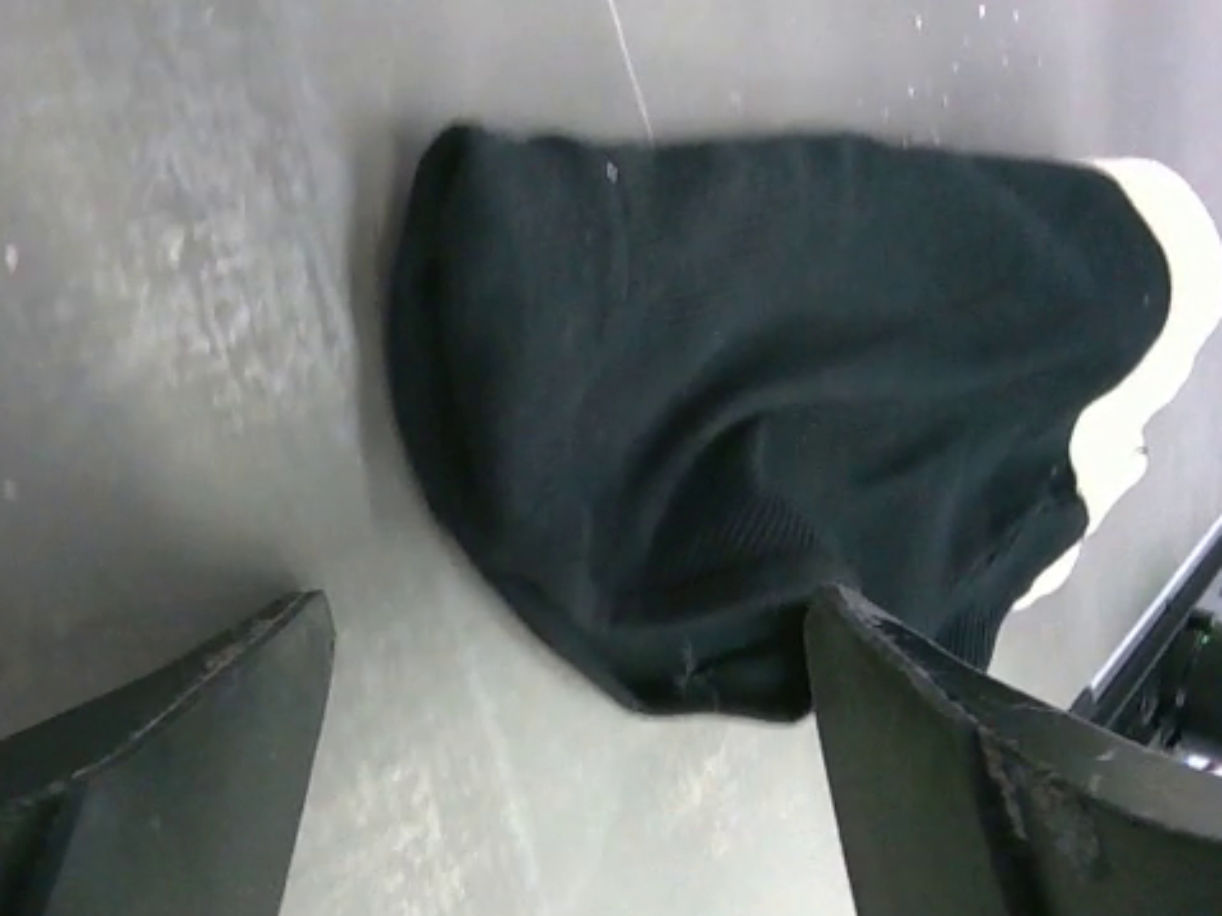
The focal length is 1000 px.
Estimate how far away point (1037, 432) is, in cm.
26.8
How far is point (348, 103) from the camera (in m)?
0.140
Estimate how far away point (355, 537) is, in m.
0.155
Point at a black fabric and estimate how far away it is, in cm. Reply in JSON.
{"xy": [707, 381], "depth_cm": 19.0}
